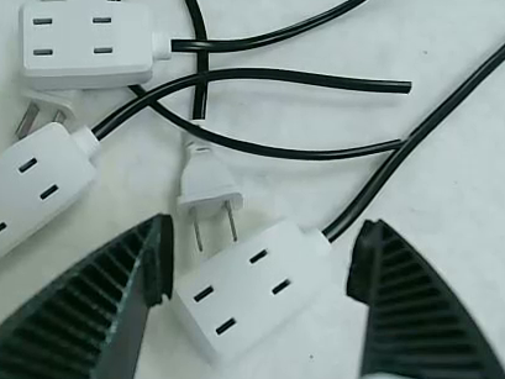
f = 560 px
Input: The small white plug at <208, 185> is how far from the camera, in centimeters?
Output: 20cm.
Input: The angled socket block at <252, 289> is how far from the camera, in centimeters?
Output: 18cm.
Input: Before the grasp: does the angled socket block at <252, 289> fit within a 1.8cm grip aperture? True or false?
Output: False.
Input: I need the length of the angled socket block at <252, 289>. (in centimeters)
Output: 6cm.
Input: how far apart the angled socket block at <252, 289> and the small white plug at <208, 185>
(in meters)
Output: 0.04m.
